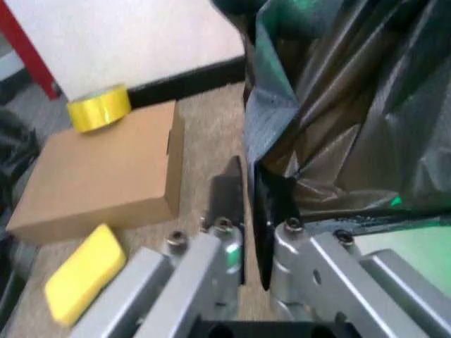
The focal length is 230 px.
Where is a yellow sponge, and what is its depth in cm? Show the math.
Location: (97, 260)
Edges: (66, 260), (100, 289)
Apparent span = sqrt((100 - 66)^2 + (289 - 260)^2) = 45 px
Actual span: about 6.8 cm
Depth = focal length * actual span / apparent span = 230 * 6.8 / 45 = 34.8 cm
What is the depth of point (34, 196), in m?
0.419
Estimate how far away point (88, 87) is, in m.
0.543
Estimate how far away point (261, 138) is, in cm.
12.1
